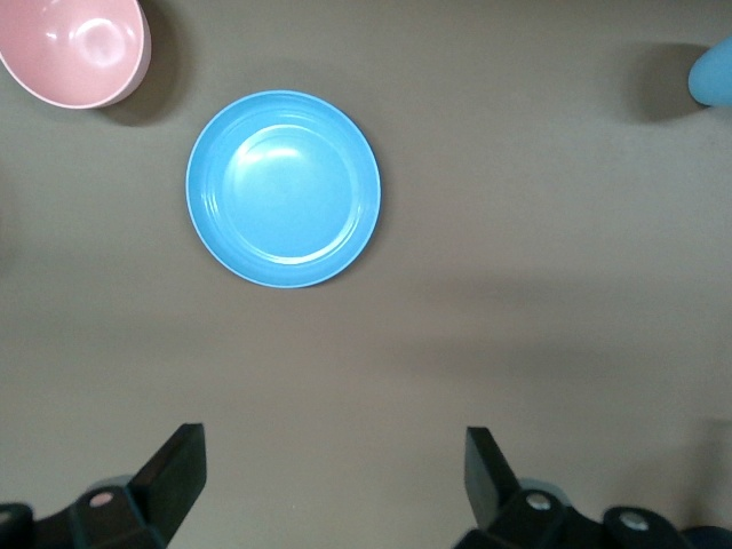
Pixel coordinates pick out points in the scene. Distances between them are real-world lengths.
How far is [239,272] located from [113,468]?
307 millimetres

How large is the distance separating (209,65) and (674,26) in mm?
475

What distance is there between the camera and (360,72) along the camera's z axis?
0.453m

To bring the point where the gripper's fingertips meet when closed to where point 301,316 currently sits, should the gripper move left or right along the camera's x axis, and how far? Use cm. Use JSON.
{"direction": "left", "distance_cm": 6.6}

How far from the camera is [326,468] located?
54.1 centimetres

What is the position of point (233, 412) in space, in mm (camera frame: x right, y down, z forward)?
(-161, 162, 526)

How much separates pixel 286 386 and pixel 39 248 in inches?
12.42

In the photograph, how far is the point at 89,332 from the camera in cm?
50.7

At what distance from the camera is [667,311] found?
0.501 metres

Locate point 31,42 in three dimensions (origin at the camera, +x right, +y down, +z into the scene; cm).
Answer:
(-32.4, -22.4, 42.2)

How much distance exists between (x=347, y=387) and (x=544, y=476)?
0.889ft

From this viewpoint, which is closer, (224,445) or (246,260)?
(246,260)

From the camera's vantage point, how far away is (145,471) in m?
0.118

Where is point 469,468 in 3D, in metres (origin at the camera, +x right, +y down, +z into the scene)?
(0.032, 0.062, 0.142)

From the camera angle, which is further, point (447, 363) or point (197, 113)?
point (447, 363)

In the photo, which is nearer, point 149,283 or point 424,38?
point 424,38

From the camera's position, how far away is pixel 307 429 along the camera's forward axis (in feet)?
1.739

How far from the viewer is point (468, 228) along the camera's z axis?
1.586 ft

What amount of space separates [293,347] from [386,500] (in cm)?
23.0

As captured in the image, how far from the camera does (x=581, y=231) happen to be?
1.588 feet

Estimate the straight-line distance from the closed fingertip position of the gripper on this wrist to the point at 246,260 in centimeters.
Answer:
34.5

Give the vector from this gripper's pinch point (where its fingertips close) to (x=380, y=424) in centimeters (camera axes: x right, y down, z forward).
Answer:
(2.4, 11.8, 36.5)

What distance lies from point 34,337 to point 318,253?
348mm

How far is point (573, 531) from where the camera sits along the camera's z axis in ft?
0.328

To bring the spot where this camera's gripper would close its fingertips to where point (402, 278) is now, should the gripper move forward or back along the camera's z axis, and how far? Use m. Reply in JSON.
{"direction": "forward", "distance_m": 0.330}
